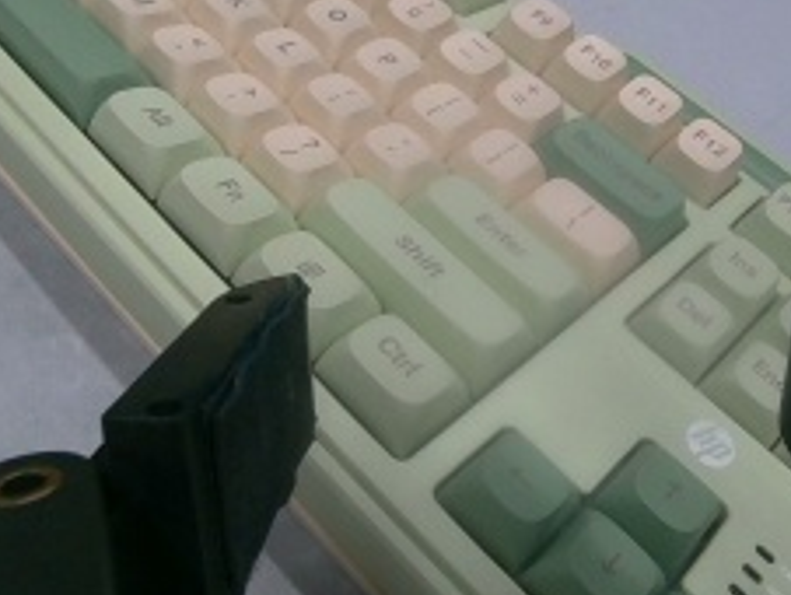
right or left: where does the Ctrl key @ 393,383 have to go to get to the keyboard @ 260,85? left
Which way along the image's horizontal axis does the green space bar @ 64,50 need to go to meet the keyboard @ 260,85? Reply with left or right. right
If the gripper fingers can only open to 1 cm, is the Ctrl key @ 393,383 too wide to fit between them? yes
